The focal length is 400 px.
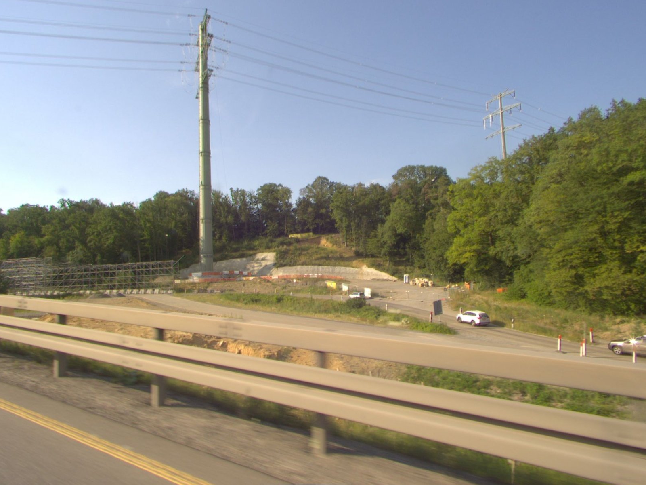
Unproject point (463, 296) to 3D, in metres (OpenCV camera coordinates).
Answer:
(24.98, 9.22, 71.60)

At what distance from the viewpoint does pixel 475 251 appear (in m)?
77.0

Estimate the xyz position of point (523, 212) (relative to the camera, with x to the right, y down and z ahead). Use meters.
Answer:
(31.14, -4.48, 63.40)

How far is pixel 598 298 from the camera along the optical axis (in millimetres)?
46393

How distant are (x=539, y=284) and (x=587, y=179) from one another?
1534cm

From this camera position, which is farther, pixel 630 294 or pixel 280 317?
pixel 280 317

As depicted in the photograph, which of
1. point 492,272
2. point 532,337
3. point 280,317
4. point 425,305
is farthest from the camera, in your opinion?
point 492,272

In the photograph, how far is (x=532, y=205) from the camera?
55525 millimetres

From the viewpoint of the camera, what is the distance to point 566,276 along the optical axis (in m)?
43.6

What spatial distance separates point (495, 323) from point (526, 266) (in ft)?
46.9

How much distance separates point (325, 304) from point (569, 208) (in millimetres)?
45695

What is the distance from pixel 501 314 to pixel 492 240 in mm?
29632

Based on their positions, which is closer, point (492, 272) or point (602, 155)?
point (602, 155)

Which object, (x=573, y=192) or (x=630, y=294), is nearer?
(x=630, y=294)

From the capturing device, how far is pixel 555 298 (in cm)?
5204

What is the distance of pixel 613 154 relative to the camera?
132 feet

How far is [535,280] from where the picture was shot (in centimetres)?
5263

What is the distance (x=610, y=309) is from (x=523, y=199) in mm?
30142

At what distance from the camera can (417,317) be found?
52.2 m

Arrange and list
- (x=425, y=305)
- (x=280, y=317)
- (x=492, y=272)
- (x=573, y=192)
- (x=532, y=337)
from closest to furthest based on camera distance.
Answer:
(x=532, y=337)
(x=573, y=192)
(x=280, y=317)
(x=425, y=305)
(x=492, y=272)

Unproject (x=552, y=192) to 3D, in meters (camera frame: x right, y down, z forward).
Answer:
(27.33, -5.68, 48.74)

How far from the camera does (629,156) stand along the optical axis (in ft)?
141

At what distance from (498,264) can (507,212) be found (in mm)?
16065
